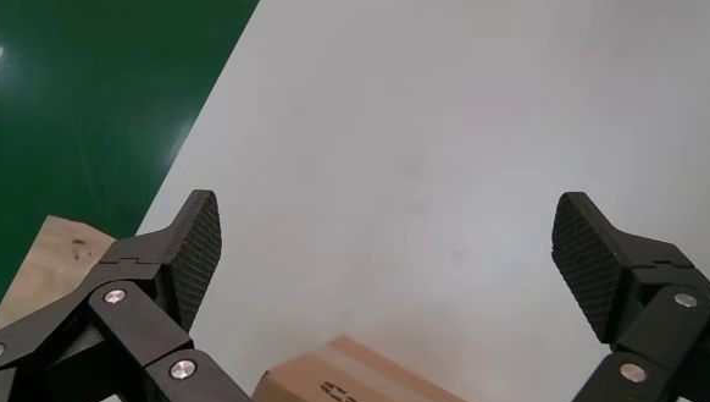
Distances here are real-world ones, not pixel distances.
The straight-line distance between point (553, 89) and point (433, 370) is 28.9 centimeters.
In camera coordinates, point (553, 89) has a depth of 50.9 centimeters.
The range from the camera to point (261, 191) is 50.6 centimeters.
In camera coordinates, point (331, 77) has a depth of 51.8 centimeters.
